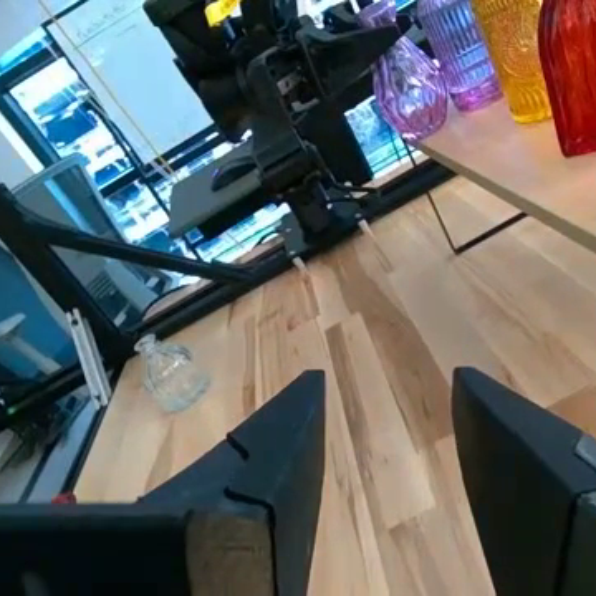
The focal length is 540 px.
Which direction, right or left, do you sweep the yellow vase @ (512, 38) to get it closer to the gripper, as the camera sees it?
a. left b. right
a
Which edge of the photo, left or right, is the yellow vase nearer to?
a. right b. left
a
